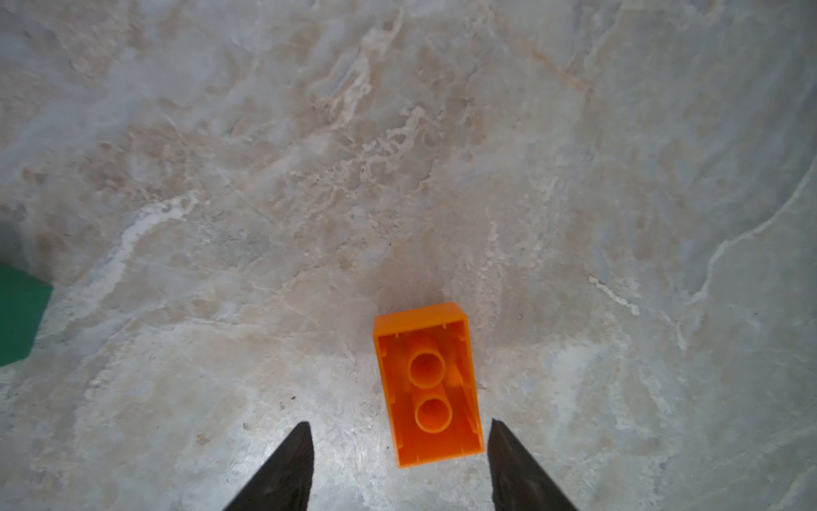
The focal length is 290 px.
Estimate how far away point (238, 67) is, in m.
0.110
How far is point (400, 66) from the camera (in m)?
0.112
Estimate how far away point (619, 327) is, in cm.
12.8
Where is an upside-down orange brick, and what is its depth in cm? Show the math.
Position in the image: (427, 386)
Endpoints: (384, 393), (474, 376)
Size in pixels = sqrt((474 - 384)^2 + (393 - 376)^2) = 92 px
Actual size ≈ 3.2 cm
Distance = focal length * actual size / size in pixels = 290 * 3.2 / 92 = 10.1 cm
